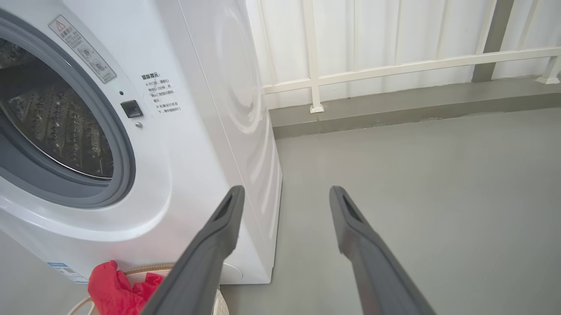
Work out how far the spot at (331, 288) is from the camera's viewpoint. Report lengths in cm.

Close to 48.7 centimeters.

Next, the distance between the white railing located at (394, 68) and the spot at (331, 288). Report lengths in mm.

About 1024 millimeters, straight-line.

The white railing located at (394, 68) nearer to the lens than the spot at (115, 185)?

No

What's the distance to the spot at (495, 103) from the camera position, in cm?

That's 92.7 centimeters.

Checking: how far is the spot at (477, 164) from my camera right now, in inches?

Around 27.9 inches.

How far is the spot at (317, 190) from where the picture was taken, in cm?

About 77.1 centimeters.

